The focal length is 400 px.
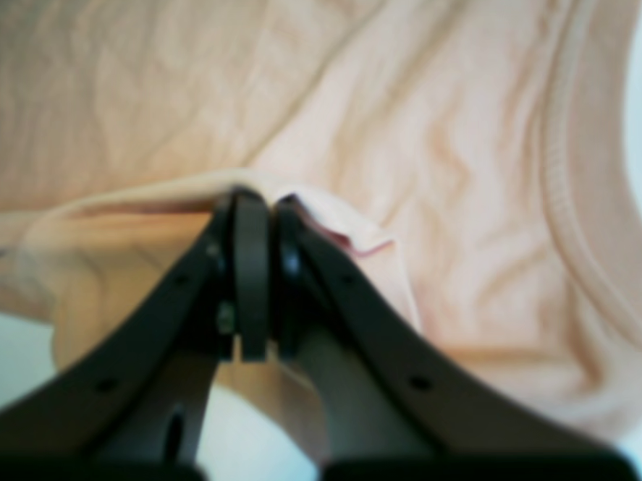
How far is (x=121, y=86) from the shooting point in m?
0.256

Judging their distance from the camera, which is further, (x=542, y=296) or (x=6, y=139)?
(x=6, y=139)

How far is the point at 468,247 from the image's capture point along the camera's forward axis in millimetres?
167

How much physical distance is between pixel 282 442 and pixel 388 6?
212 millimetres

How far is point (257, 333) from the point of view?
9.4cm

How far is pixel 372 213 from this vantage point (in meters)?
0.179

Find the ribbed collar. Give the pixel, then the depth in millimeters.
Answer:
(590,220), 162 millimeters

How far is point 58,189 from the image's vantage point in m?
0.250

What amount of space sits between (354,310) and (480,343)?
0.324 ft

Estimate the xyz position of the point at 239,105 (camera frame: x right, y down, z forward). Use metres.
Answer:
(-0.046, -0.076, 0.219)

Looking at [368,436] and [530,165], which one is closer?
[368,436]

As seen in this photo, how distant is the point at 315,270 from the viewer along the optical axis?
0.089 m

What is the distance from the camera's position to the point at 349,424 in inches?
2.96

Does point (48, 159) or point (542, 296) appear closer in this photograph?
point (542, 296)

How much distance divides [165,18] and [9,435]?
28.4 cm

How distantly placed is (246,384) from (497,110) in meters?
0.159

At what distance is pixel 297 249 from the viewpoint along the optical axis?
0.313 ft

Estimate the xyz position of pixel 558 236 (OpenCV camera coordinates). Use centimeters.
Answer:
(8.8, -0.2, 16.2)
